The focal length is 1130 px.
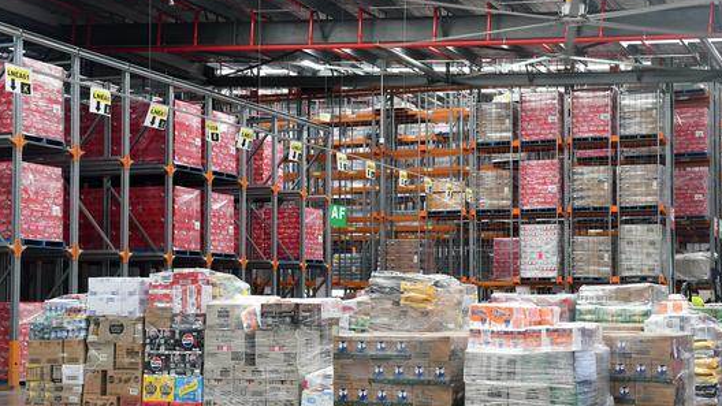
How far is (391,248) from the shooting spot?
26.3 m

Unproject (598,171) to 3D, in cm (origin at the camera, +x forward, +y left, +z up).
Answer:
(2259, -478, 63)

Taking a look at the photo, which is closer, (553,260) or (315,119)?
(553,260)

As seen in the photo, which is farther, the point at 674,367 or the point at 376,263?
the point at 376,263

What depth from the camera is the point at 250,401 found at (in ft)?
36.7

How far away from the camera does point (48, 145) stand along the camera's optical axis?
55.7 feet

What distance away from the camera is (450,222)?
1031 inches

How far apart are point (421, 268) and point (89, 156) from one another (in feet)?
29.6

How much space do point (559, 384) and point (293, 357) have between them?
3167mm

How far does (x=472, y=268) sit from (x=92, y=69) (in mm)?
9964

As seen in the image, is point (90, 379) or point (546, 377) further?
point (90, 379)

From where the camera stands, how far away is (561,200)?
23.3 metres

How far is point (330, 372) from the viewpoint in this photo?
1094cm

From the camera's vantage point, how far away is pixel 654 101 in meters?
22.5

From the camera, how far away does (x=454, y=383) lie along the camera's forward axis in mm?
9603

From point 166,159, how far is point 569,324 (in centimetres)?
1165

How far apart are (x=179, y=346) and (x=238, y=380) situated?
0.80 m

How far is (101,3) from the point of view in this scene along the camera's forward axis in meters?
23.7

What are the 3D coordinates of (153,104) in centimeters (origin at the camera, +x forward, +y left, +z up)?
(1742, 319, 152)

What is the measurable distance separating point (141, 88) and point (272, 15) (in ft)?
12.9

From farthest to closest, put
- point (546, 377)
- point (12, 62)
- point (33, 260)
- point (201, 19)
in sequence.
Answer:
1. point (201, 19)
2. point (33, 260)
3. point (12, 62)
4. point (546, 377)

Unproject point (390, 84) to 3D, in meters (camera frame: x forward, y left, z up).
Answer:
(27.43, -0.72, 2.90)

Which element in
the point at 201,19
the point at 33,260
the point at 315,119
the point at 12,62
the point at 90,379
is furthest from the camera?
the point at 315,119
